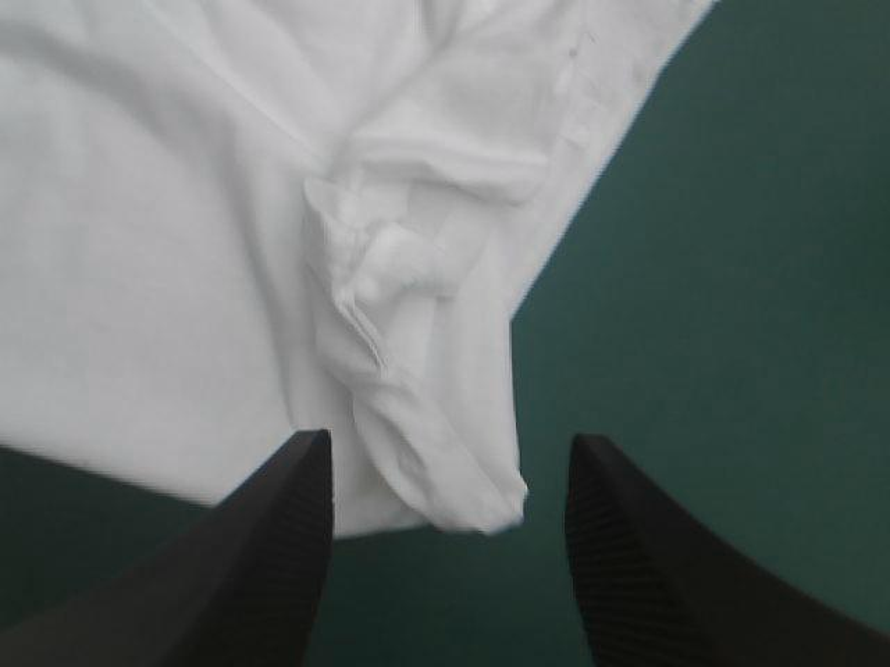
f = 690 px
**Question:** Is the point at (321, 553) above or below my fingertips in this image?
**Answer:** Below.

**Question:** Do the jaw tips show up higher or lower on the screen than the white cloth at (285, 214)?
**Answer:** Lower.

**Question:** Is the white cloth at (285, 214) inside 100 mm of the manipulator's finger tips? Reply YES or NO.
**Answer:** NO.

